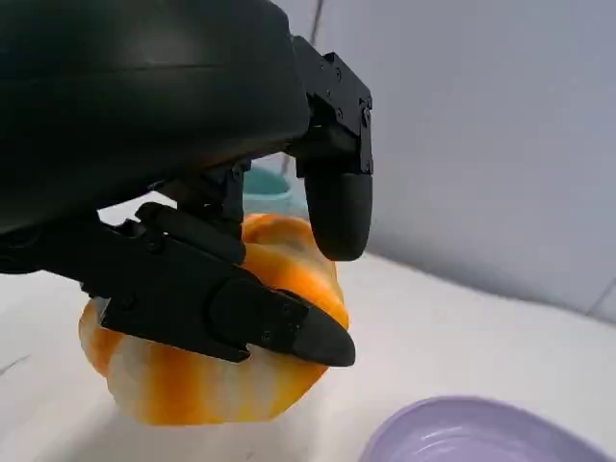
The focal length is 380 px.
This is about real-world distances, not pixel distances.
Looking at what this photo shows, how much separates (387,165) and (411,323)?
0.185m

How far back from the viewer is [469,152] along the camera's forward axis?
0.413 m

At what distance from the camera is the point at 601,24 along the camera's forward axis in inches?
13.15

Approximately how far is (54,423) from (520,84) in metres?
0.462

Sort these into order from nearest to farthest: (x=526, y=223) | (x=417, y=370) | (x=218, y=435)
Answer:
(x=218, y=435), (x=417, y=370), (x=526, y=223)

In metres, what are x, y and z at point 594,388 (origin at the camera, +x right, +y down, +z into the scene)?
(0.253, 0.141, 0.338)

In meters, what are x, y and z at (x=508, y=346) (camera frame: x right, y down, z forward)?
(0.192, 0.112, 0.369)

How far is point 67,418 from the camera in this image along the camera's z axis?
208mm

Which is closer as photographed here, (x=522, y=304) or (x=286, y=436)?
(x=286, y=436)

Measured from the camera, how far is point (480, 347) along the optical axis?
0.355 m

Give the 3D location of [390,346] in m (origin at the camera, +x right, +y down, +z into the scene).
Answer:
(0.067, 0.099, 0.329)

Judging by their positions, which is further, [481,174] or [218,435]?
[481,174]

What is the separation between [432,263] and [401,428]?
288 mm

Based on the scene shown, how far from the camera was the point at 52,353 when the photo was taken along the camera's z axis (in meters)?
0.241

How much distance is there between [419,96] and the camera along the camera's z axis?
40.4 centimetres

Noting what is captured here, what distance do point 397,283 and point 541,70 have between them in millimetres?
258

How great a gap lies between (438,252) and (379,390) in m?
0.236

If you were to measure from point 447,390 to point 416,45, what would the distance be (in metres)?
0.328

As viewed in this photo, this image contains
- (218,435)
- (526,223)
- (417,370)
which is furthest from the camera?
(526,223)

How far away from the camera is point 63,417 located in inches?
8.18

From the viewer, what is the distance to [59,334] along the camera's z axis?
0.256 m

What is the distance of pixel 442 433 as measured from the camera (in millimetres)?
230
